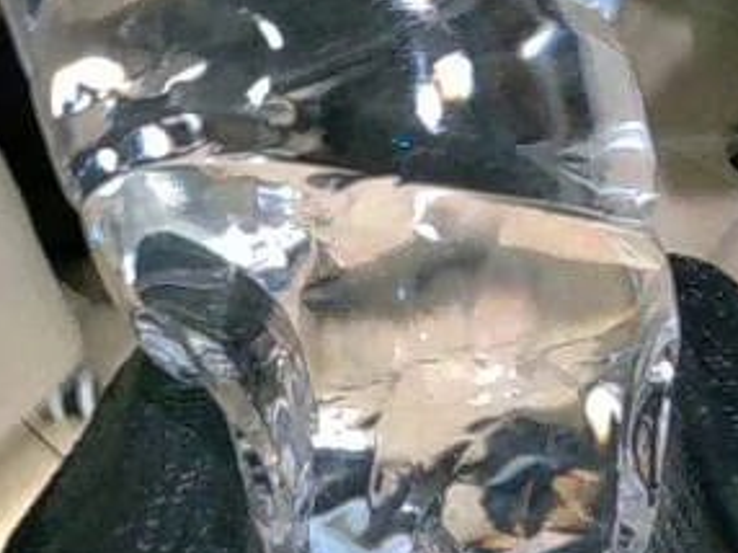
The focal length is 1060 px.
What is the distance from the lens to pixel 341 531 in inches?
3.01

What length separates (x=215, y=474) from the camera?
0.067 meters

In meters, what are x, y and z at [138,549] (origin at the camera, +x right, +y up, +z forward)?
(-0.014, -0.016, 0.062)

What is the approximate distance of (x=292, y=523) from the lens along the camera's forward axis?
0.076 metres

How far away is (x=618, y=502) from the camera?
75 millimetres

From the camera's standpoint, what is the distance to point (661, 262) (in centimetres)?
7.3

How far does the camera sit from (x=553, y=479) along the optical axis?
75 mm

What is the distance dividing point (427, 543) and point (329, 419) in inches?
0.46

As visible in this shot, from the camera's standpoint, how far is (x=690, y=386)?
0.230ft

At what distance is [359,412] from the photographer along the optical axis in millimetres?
75

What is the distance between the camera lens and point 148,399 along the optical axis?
71mm

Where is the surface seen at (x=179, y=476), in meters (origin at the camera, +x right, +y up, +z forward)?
(-0.012, -0.012, 0.066)

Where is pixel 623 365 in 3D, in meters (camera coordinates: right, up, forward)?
(0.018, -0.006, 0.073)
